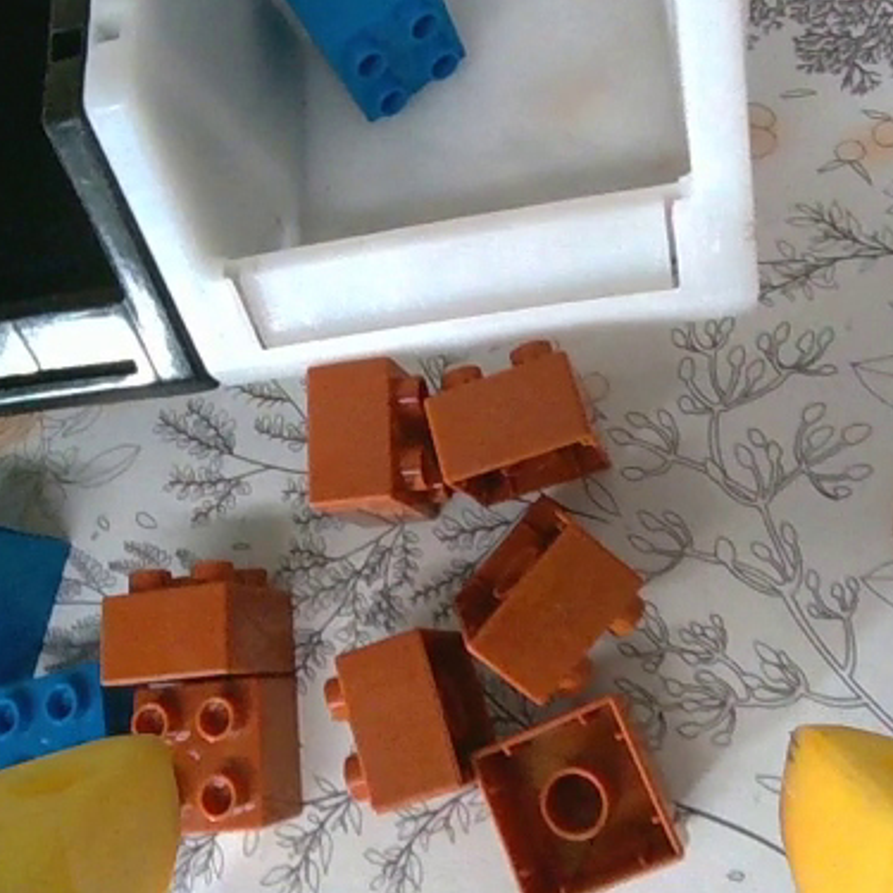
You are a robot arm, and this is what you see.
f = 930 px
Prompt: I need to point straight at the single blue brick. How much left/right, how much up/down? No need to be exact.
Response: Move the gripper 25 mm left and 70 mm up.

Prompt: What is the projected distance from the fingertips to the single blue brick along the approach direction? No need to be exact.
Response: About 172 mm.

